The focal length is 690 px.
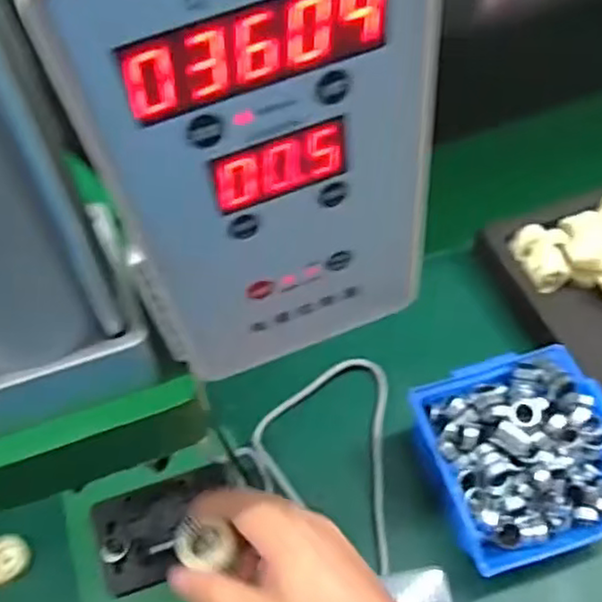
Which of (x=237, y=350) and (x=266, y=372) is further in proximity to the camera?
(x=266, y=372)

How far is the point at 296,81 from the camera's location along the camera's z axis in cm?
17.9

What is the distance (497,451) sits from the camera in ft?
1.479

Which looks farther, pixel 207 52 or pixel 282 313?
pixel 282 313

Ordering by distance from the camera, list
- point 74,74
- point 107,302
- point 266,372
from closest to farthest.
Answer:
1. point 74,74
2. point 107,302
3. point 266,372

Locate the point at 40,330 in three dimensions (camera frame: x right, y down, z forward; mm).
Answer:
(-86, 10, 233)

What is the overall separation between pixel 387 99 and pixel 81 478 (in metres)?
0.184

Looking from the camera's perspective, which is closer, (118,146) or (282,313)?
(118,146)

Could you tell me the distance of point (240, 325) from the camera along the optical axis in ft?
0.805

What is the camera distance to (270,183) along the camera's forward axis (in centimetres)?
20.1

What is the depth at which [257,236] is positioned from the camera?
0.707 feet

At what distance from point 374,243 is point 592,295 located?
0.410 meters

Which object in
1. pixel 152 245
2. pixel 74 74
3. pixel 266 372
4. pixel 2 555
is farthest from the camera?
pixel 266 372

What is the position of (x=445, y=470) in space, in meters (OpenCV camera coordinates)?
(0.097, 0.113, 0.445)

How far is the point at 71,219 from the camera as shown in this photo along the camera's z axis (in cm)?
20.6

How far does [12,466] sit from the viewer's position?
0.246 metres

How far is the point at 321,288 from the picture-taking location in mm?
247

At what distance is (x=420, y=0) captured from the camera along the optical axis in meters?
0.174

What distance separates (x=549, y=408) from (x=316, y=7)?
0.362 m

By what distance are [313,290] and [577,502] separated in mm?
309

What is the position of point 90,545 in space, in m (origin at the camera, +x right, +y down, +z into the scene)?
(-0.139, 0.160, 0.438)

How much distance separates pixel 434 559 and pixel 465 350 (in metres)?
0.210

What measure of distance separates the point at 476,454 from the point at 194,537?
195mm
